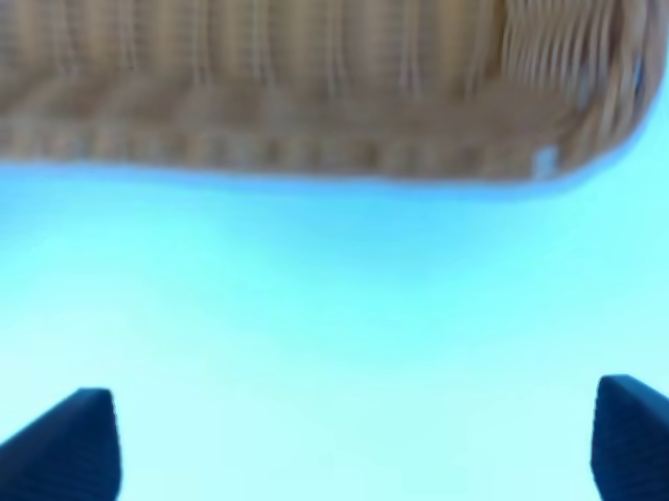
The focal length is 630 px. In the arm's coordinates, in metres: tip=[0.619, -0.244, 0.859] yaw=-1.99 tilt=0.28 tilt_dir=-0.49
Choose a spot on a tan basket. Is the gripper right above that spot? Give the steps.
Tan basket: at (429, 89)
Going straight down, the gripper lands at: (336, 295)
Gap right in the image ≈ 0.034 m
Gap up in the image ≈ 0.079 m
Image right, in the arm's axes = (cos(yaw), sin(yaw)) = (cos(-1.99), sin(-1.99)) = (-0.407, -0.913)
Image up, in the arm's axes = (-sin(yaw), cos(yaw)) = (0.913, -0.407)
Move = gap right * image right + gap up * image up = 0.034 * (-0.407, -0.913) + 0.079 * (0.913, -0.407) = (0.058, -0.063) m
Target = tip + move = (0.619, -0.244) + (0.058, -0.063) = (0.677, -0.307) m
Distance to move = sqrt(0.058^2 + (-0.063)^2) = 0.086 m
Lined up (within 0.02 m)? 0.086 >= 0.02, so no
